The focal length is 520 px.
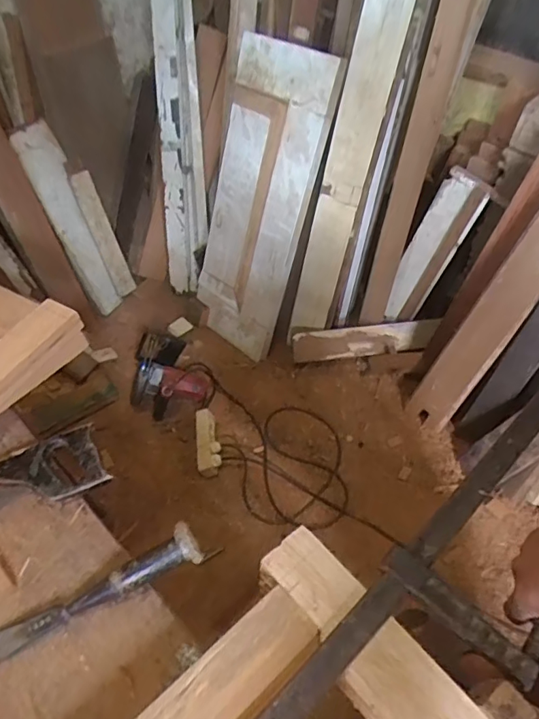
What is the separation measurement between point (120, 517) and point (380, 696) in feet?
3.26

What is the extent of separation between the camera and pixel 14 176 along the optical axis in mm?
1452

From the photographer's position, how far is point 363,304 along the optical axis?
1765mm

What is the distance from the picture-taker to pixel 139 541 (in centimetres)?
132.9

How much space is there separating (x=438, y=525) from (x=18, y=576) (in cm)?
48.3

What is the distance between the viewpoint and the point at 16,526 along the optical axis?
640 millimetres

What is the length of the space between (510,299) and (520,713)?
3.585 feet

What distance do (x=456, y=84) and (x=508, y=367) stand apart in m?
0.78

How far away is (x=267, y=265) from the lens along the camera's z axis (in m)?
1.52

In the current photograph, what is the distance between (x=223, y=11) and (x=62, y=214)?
75.7 centimetres

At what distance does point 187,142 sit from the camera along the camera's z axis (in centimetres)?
161.1

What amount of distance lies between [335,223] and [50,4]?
98.5 cm

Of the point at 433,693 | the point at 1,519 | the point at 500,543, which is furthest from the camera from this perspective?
the point at 500,543

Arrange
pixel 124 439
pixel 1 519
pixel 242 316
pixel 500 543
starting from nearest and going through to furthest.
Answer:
1. pixel 1 519
2. pixel 500 543
3. pixel 124 439
4. pixel 242 316

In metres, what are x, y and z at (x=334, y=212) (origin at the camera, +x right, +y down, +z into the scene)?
(0.177, -0.402, 1.421)

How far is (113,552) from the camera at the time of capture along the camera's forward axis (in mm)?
617

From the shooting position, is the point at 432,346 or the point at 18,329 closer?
the point at 18,329

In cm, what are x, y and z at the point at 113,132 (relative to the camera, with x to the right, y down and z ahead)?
(-50.5, -73.7, 169.0)

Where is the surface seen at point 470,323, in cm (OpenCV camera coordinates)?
(54.2, -9.6, 140.3)

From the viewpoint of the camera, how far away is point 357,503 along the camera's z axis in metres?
1.41

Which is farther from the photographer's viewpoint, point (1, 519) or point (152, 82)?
point (152, 82)

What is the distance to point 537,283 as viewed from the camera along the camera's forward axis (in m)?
1.32
